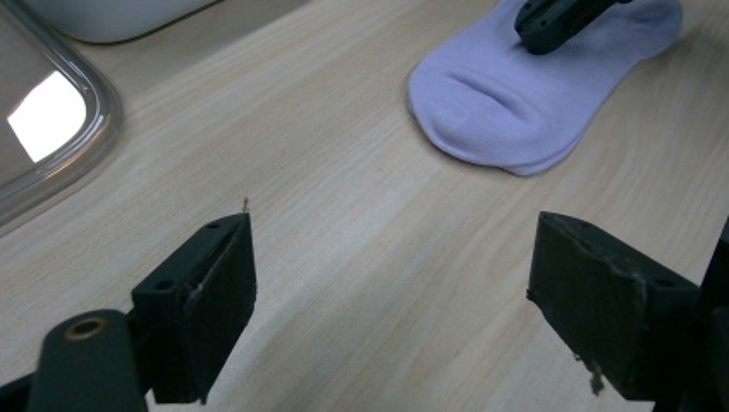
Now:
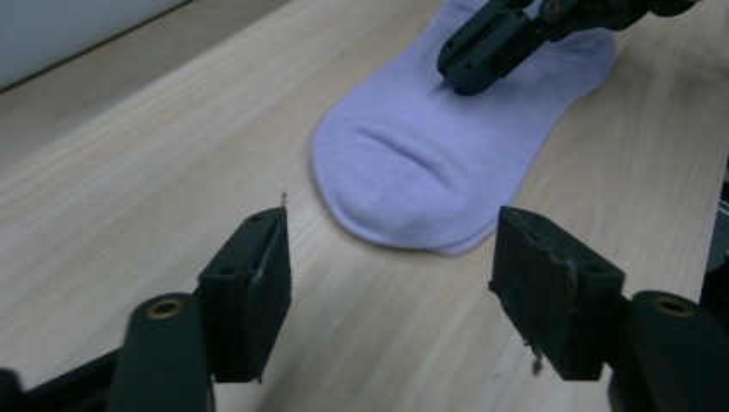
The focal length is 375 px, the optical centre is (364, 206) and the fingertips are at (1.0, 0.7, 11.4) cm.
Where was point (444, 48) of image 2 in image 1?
[521, 11]
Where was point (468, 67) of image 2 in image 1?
[543, 24]
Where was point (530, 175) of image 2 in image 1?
[595, 119]
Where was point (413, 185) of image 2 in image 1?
[494, 116]
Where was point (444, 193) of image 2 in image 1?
[520, 124]
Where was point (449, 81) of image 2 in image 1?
[524, 40]
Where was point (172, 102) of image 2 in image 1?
[271, 46]
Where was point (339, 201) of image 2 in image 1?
[433, 125]
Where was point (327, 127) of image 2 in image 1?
[421, 71]
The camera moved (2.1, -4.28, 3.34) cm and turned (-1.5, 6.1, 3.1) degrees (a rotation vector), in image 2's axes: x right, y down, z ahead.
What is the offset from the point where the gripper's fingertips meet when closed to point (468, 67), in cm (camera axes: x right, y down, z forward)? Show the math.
Same point in image 1: (543, 24)
Lens distortion: small
With the camera's turn undone = (543, 24) rotated by (1.5, -6.1, -3.1) degrees = (488, 12)
Parallax in y = 12 - 67 = -55 px
Pixels from centre = 12 - 206 = -194 px
Depth = (focal length · move down - pixels from centre · move ahead) / parallax = (375 · (-4.28) - (-194) · 3.34) / (-55) = (-1605 - (-647.96)) / (-55) = -957.04 / (-55) = 17.4 cm
Right of the camera = (x - centre x) · depth / focal length = (468 - 364) · 17.4 / 375 = 4.8 cm
Down from the camera = (y - centre y) · depth / focal length = (67 - 206) · 17.4 / 375 = -6.4 cm
From the fingertips = (right, down, depth) - fingertips = (4.8, -6.4, 17.4) - (1.0, 0.7, 11.4) = (3.8, -7.1, 6.0) cm
Between the fingers? no
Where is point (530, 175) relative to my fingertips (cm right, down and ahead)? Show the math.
Same point in image 1: (595, 119)
Lens distortion: small
With the camera's turn undone = (595, 119) rotated by (1.5, -6.1, -3.1) degrees = (540, 103)
Parallax in y = 103 - 175 = -72 px
Pixels from centre = 103 - 206 = -103 px
Depth = (focal length · move down - pixels from centre · move ahead) / parallax = (375 · (-4.28) - (-103) · 3.34) / (-72) = (-1605 - (-344.02)) / (-72) = -1260.98 / (-72) = 17.5 cm
Right of the camera = (x - centre x) · depth / focal length = (530 - 364) · 17.5 / 375 = 7.7 cm
Down from the camera = (y - centre y) · depth / focal length = (175 - 206) · 17.5 / 375 = -1.4 cm
From the fingertips = (right, down, depth) - fingertips = (7.7, -1.4, 17.5) - (1.0, 0.7, 11.4) = (6.7, -2.1, 6.1) cm
Between the fingers? no
